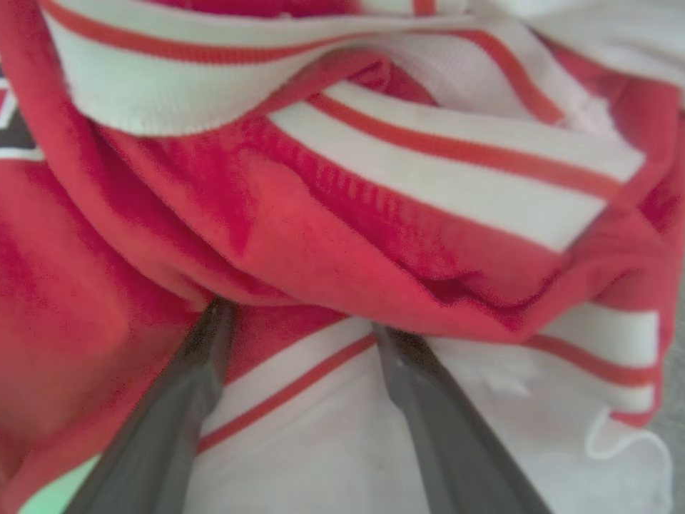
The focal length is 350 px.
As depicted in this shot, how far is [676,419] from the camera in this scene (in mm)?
95

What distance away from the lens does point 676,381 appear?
0.10m

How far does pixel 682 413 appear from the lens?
95 millimetres

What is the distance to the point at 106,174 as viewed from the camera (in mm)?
79

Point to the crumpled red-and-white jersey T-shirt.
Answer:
(68, 285)

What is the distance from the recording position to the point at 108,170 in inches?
3.11

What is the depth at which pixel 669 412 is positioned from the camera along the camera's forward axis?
9.5cm

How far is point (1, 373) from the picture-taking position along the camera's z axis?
84 mm

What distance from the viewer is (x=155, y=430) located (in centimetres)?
6.2
